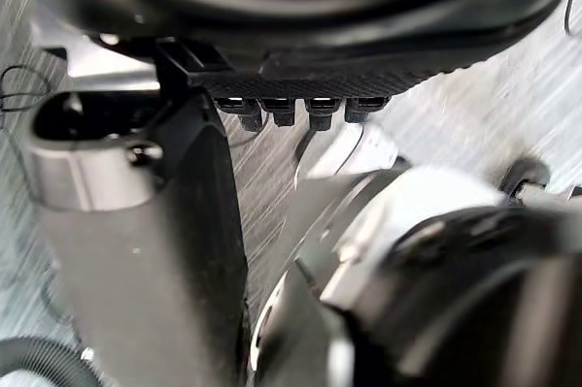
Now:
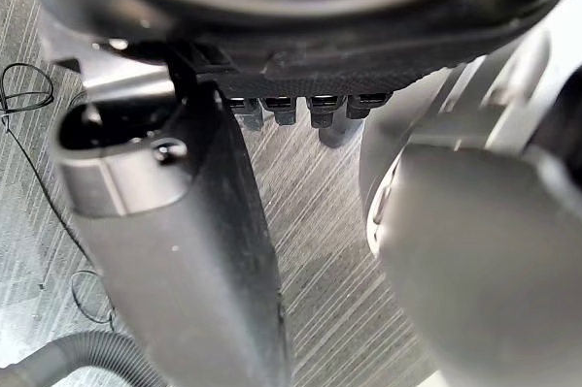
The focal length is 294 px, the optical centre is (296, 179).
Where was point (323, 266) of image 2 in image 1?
hidden
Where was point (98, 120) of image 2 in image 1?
on the gripper
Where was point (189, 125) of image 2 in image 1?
on the gripper
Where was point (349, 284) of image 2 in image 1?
hidden
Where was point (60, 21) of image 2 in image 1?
on the gripper
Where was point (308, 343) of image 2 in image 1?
hidden
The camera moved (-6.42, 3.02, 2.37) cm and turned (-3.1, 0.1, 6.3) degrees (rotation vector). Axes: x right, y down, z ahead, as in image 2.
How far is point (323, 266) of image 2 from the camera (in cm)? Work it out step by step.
Same point in image 1: hidden, so can't triangulate
Estimated depth ≈ 68.8 cm
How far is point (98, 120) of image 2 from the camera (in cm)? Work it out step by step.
Same point in image 1: it moves with the camera, so can't triangulate
Estimated depth ≈ 5.0 cm
